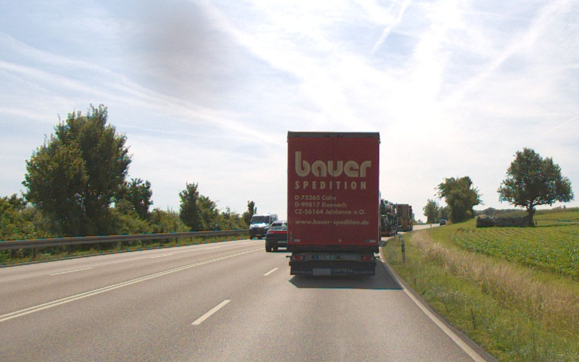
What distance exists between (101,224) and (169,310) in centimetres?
3667

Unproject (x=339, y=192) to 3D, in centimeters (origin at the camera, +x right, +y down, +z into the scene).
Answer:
(136, 31, 2246)

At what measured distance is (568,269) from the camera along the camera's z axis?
3416cm

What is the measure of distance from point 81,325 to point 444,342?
213 inches

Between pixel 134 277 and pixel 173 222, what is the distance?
42620 millimetres

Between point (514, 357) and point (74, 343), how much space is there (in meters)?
5.49

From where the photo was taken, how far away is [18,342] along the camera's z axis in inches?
424

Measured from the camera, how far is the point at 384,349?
1008 cm

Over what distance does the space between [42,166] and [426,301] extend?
33338 millimetres

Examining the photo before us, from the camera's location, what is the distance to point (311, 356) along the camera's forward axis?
31.2ft

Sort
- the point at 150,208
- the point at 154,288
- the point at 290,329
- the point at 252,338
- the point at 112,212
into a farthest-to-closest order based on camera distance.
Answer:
the point at 150,208 → the point at 112,212 → the point at 154,288 → the point at 290,329 → the point at 252,338

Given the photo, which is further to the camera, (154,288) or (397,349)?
(154,288)

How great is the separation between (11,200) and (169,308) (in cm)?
3006

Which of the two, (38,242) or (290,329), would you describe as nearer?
(290,329)

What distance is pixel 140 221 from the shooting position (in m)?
57.5

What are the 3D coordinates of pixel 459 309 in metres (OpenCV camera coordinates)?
(3.05, 2.20, 14.66)

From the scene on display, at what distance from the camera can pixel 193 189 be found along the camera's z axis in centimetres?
7536

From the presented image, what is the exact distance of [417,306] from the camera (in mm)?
15389

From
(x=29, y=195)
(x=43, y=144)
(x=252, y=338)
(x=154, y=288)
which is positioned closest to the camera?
(x=252, y=338)

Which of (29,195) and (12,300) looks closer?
(12,300)

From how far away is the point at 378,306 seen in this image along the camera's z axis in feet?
50.6

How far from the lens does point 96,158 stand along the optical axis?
4864cm

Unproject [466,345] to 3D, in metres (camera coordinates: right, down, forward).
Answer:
(2.28, 2.01, 10.48)
